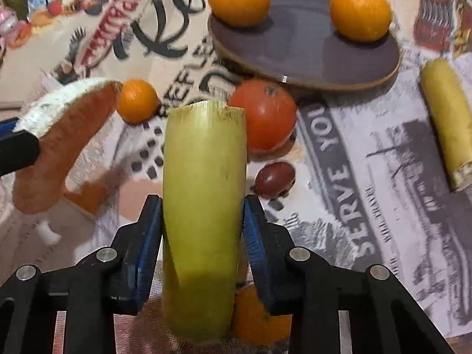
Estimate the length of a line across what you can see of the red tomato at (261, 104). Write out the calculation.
Actual size ≈ 4.7 cm
Edges: (250, 79), (281, 145)
Apparent size = sqrt((281 - 250)^2 + (145 - 79)^2) = 73 px
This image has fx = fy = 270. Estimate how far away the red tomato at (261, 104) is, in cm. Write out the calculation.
Depth = focal length * actual size / apparent size = 270 * 4.7 / 73 = 17.4 cm
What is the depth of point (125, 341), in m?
0.116
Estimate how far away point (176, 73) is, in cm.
25.0
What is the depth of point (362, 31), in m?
0.210
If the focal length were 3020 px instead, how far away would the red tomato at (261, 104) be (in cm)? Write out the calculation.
Depth = focal length * actual size / apparent size = 3020 * 4.7 / 73 = 194.4 cm
